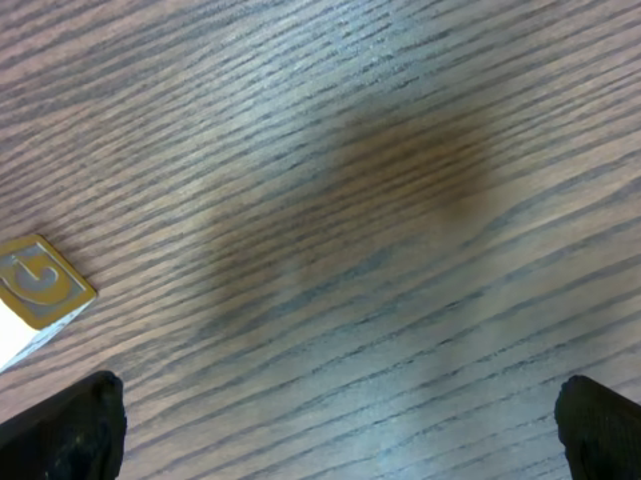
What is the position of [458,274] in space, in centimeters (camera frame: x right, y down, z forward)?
(4.5, 1.1, 13.8)

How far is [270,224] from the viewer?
143 mm

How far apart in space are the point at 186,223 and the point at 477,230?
0.095m

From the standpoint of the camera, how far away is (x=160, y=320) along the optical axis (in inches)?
6.19

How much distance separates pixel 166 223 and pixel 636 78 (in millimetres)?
150

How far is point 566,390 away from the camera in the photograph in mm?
89

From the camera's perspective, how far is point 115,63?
137 millimetres

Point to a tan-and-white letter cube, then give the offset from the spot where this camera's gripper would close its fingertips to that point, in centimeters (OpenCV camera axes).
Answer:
[8,306], offset (-9.5, -1.6, 3.5)

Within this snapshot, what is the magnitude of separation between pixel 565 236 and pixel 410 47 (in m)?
0.075

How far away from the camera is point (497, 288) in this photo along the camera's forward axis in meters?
0.138

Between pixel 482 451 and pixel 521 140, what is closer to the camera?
pixel 521 140

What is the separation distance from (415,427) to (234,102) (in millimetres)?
127

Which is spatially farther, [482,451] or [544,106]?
[482,451]

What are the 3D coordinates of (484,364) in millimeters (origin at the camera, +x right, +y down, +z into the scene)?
(56, 43, 145)

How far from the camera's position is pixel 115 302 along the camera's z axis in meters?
0.158

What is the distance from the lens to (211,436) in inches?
6.58

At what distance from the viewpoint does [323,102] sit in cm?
13.1

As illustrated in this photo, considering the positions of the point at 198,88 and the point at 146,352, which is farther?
the point at 146,352
